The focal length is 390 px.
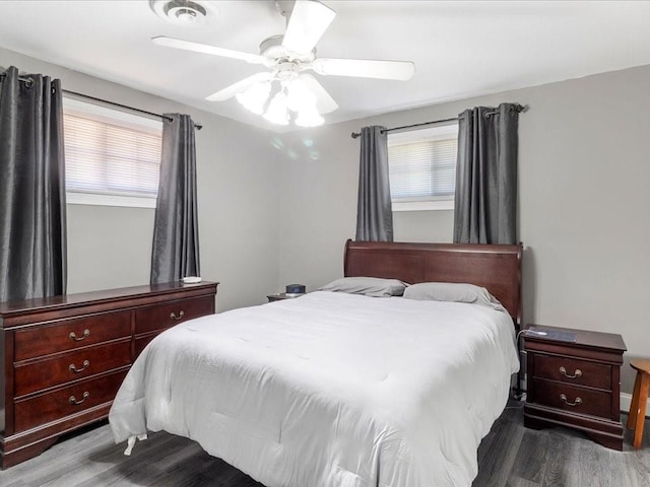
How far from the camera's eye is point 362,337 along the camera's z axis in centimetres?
215

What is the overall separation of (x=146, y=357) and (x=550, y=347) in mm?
2673

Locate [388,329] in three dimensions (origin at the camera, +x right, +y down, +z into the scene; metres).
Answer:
(0.38, 0.51, 2.32)

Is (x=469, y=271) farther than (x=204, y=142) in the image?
No

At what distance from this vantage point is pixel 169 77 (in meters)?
3.29

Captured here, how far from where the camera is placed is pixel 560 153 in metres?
3.28

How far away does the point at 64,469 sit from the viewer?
2.27 meters

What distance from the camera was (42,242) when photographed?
9.24 feet

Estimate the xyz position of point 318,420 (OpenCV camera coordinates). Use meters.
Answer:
(-0.03, 0.70, 1.54)

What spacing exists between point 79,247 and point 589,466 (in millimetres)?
3892

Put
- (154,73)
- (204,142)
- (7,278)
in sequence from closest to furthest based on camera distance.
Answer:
(7,278), (154,73), (204,142)

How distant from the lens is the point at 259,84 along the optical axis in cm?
230

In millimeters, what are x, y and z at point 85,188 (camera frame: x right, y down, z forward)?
(-1983, -459, 3229)

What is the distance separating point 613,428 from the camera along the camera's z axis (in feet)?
8.23

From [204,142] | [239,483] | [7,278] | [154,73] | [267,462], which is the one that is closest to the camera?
[267,462]

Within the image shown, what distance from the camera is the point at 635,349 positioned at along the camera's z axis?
3000 mm

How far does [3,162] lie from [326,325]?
247 cm

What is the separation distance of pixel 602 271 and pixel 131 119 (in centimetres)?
420

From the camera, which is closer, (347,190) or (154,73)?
(154,73)

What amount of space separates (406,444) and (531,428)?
1.96 meters

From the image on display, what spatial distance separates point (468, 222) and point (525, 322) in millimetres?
997

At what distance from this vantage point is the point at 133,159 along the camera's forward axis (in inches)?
141

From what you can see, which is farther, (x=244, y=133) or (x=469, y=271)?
(x=244, y=133)
